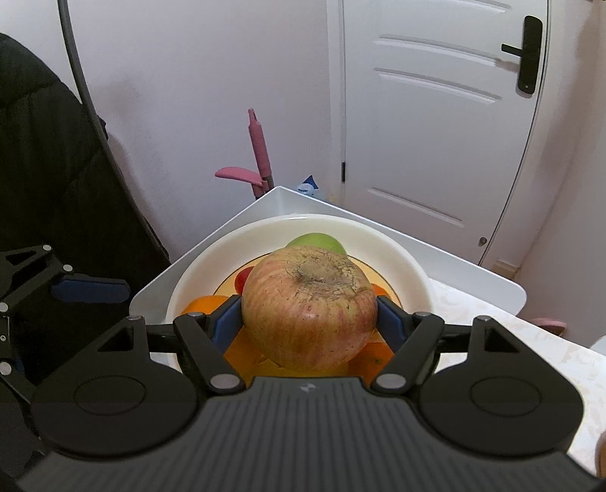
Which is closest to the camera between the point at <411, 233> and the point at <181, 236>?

point at <181, 236>

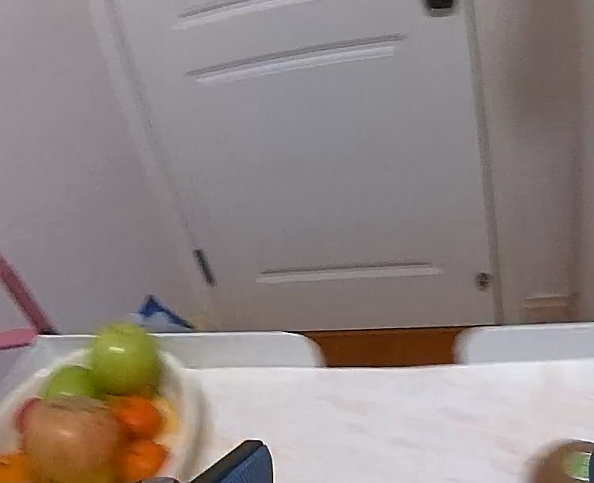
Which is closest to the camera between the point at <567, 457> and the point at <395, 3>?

point at <567, 457>

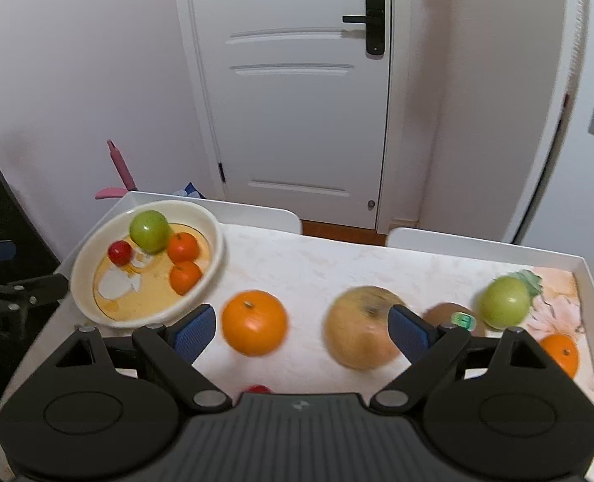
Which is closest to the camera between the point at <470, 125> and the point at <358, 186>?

point at <470, 125>

